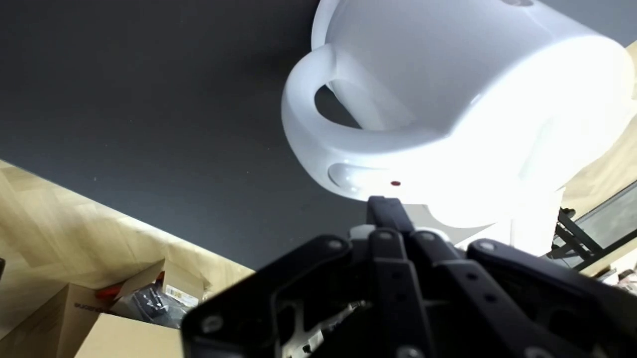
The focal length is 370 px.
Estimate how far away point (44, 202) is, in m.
1.153
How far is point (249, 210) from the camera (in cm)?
41.0
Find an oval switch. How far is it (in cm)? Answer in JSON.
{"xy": [351, 177], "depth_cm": 18.1}
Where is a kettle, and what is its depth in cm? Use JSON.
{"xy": [398, 64], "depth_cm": 20.2}
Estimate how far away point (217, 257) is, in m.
1.625
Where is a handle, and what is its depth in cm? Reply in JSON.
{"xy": [308, 120], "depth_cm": 19.6}
